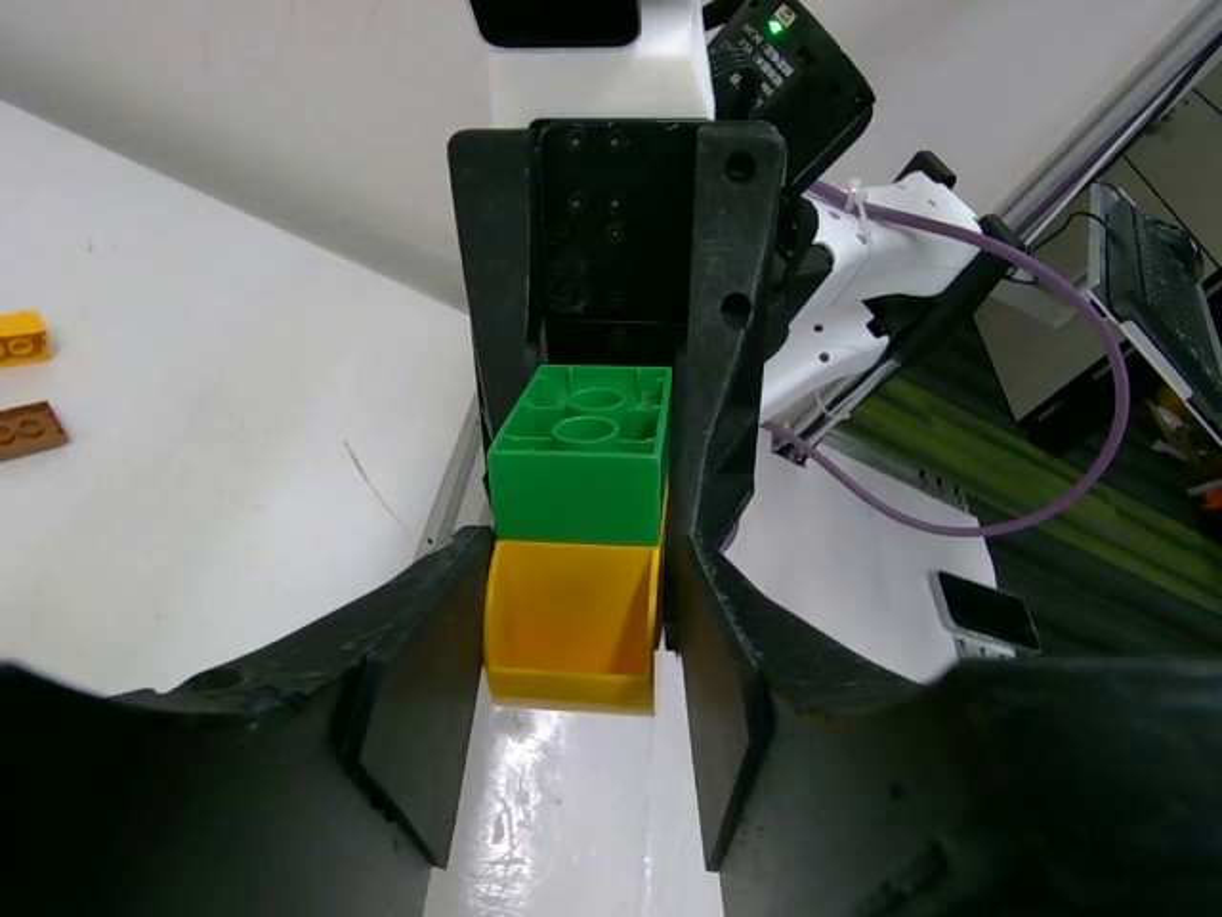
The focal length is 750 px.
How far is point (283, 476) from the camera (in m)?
0.56
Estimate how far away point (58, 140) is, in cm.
65.7
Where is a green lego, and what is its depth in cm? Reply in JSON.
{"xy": [579, 453], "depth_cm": 13.0}
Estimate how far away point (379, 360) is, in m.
0.68
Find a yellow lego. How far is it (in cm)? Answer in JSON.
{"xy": [23, 333], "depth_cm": 50.2}
